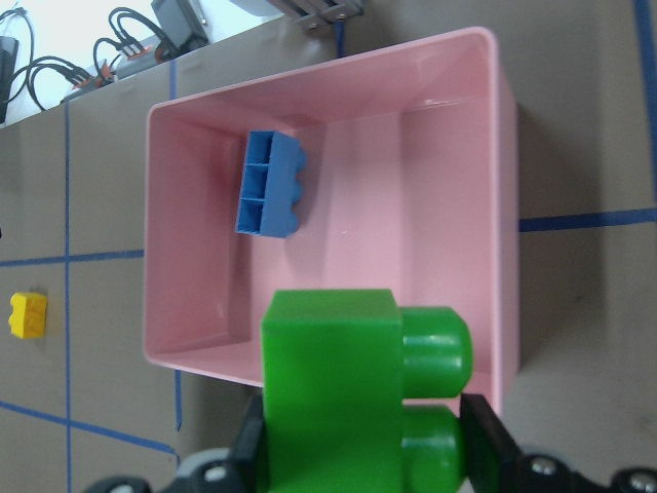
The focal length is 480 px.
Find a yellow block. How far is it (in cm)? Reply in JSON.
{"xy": [28, 315], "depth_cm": 71.6}
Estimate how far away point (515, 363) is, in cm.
35.0
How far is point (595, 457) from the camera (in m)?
0.335
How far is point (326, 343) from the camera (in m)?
0.129
